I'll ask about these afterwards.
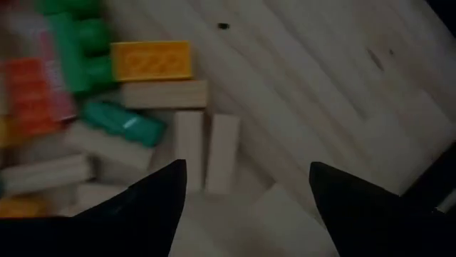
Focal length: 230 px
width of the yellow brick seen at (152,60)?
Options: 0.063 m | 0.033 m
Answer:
0.033 m
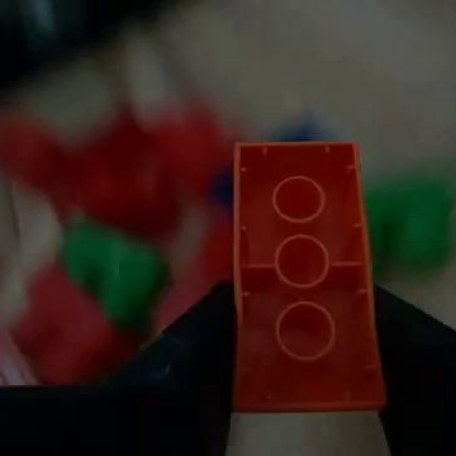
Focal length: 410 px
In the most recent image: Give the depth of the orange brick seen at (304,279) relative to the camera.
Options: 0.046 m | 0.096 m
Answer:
0.096 m
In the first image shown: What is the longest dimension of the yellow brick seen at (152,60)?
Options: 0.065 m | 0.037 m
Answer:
0.065 m
